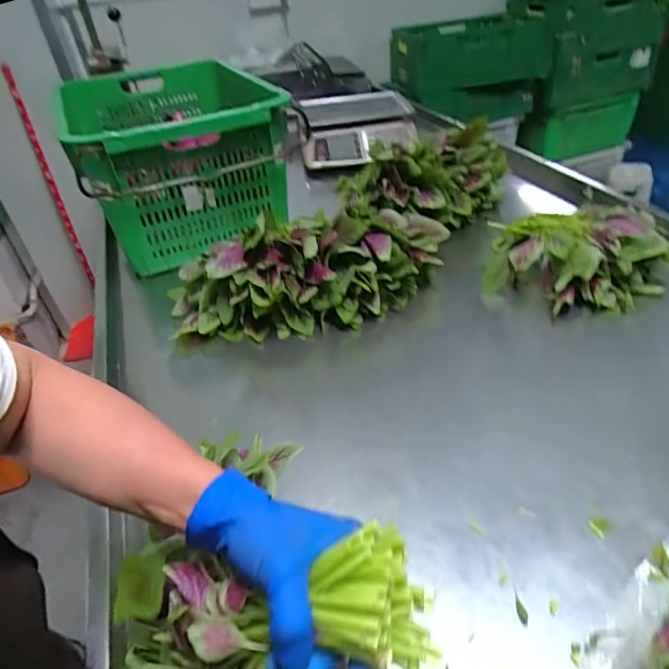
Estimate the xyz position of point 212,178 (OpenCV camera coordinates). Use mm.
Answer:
(-231, -294, 931)

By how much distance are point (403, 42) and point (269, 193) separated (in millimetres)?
883

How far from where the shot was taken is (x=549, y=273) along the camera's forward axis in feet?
2.89

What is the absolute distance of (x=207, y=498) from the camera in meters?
0.31

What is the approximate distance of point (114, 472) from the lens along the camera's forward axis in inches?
13.28

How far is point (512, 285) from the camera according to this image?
917mm

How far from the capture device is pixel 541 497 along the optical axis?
0.57m

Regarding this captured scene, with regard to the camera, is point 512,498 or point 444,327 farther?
point 444,327

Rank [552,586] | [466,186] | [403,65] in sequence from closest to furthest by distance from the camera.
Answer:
[552,586], [466,186], [403,65]

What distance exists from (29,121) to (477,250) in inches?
59.32

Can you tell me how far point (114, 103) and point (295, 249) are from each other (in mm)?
806

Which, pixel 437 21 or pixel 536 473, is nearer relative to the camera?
pixel 536 473

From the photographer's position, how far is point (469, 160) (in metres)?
1.08

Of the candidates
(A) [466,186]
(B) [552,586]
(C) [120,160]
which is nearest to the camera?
(B) [552,586]

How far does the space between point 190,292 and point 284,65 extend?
1133 millimetres

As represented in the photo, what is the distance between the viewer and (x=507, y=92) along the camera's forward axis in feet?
6.04

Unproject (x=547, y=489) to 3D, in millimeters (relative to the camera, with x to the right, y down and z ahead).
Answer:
(251, 182, 581)

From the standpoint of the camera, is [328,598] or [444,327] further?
[444,327]

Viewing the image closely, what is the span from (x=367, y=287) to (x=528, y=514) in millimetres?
408

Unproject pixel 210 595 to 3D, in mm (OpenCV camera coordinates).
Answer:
(-84, 176, 333)

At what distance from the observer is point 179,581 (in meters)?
0.33

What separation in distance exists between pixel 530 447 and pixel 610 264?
38.1cm

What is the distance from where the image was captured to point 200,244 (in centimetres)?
102.5
